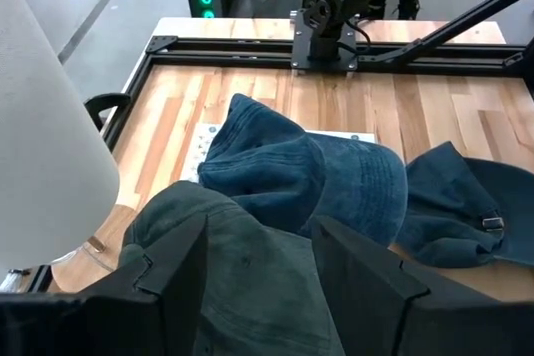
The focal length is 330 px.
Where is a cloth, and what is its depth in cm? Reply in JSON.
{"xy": [297, 175], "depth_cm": 28.9}
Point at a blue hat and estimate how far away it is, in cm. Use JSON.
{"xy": [477, 217], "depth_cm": 43.6}
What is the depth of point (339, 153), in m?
0.322
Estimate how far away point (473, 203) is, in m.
0.435
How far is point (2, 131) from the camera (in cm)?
19.3
